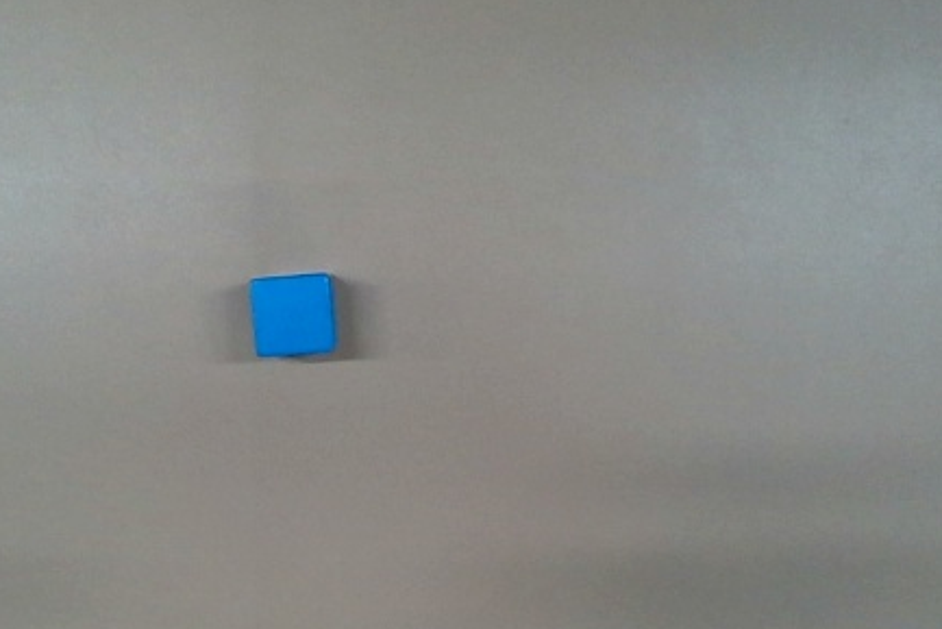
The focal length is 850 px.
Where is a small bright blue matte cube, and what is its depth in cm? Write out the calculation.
Position in the image: (292, 305)
Endpoints: (290, 274), (296, 355)
Apparent size = √((296 − 290)² + (355 − 274)²) = 81 px
True size ≈ 5.0 cm
Depth = focal length × true size / apparent size = 850 × 5.0 / 81 = 52.5 cm
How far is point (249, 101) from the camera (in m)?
0.550
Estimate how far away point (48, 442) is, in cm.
59.1
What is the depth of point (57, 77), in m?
0.552
